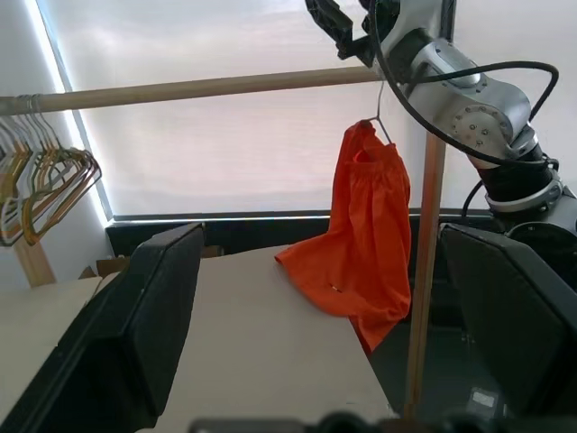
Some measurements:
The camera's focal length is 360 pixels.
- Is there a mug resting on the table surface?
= No, there is no mug on the table surface.
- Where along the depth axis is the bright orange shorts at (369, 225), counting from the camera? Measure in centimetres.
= 56.0
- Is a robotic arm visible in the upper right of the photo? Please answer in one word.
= Yes
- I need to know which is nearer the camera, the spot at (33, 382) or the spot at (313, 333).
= spot at (33, 382)
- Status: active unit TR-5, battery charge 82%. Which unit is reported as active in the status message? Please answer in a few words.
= Unit TR-5
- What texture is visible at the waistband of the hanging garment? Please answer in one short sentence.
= The waistband appears gathered and wrinkled.
